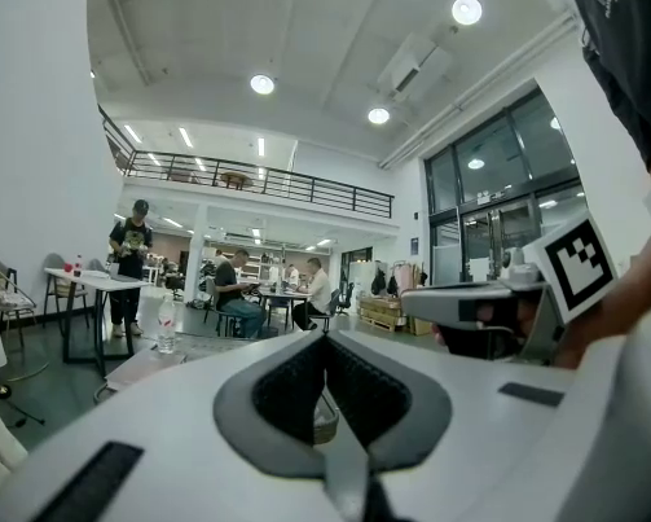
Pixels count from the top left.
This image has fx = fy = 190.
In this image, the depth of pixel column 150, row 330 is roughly 1.98 m.
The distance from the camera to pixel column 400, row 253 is 5.14 m.
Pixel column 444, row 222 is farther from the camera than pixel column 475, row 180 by 0.76 m.
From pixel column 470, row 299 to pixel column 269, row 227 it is 5.62 m.
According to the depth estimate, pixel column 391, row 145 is 5.24 m from the camera.
